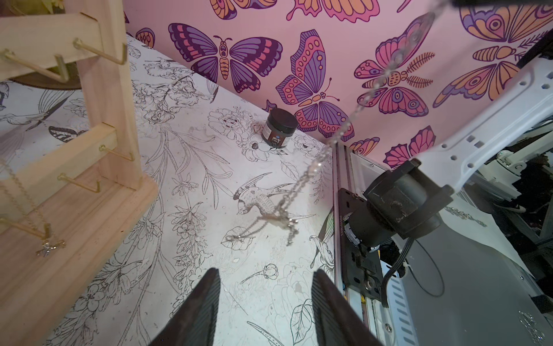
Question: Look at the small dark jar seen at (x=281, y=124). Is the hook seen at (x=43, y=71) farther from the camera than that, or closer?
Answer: closer

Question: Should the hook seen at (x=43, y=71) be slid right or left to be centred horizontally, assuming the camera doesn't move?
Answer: right

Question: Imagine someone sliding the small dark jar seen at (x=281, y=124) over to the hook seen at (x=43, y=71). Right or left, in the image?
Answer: left

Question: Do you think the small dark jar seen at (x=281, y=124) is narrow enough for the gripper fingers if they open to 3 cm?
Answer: no

